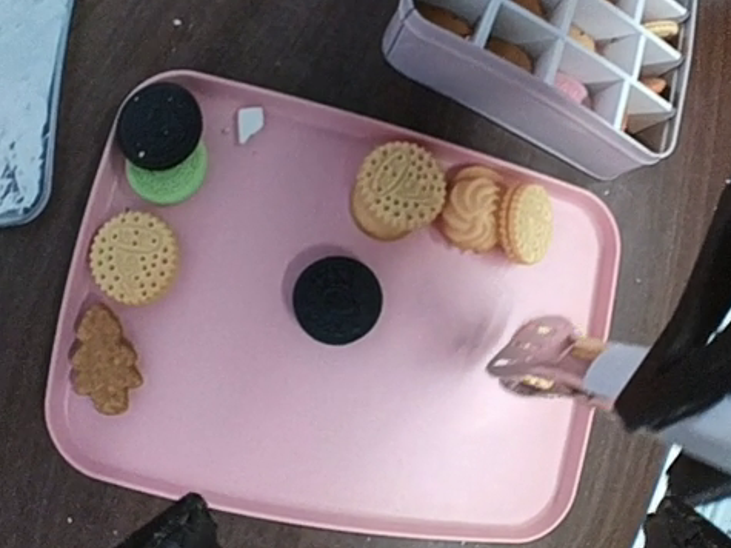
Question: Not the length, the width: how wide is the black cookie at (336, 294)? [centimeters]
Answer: 4.5 centimeters

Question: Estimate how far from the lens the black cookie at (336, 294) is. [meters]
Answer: 0.260 meters

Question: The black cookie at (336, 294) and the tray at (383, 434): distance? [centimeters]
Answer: 8.1 centimeters

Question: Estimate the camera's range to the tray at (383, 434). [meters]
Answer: 0.271 meters

